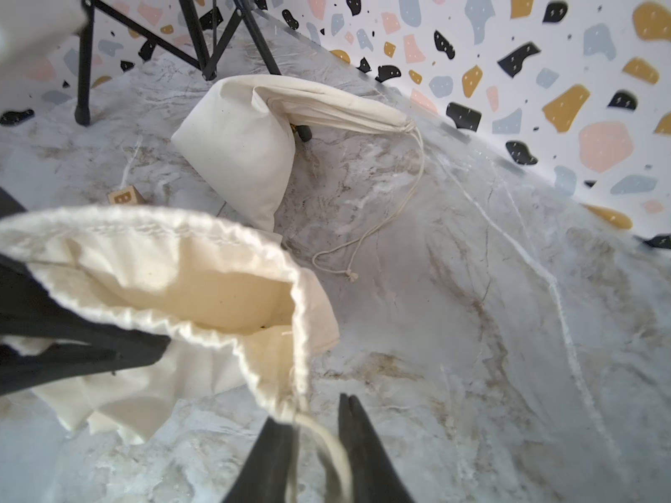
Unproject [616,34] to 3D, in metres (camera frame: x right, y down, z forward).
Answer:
(0.286, -0.207, 0.305)

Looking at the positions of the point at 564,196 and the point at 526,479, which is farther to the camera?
the point at 564,196

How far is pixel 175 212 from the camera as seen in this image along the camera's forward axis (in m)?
0.077

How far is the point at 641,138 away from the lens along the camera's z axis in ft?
1.110

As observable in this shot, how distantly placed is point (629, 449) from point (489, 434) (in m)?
0.125

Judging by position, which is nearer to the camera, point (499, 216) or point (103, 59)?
point (499, 216)

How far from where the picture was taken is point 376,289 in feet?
1.064

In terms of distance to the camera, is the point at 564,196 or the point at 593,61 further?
the point at 564,196

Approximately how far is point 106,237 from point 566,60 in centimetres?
46.8

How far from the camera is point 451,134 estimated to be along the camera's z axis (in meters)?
0.448

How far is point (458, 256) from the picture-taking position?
35.0 centimetres

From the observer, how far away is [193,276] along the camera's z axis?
91 millimetres

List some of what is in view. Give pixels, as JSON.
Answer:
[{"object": "wooden block", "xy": [124, 196]}]

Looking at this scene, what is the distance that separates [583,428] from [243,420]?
0.316 m

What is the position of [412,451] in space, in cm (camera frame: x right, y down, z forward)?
(6.8, 16.8, 25.9)

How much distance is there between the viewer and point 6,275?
7.1 centimetres

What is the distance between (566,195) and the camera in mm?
410

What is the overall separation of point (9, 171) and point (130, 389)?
46.1 centimetres
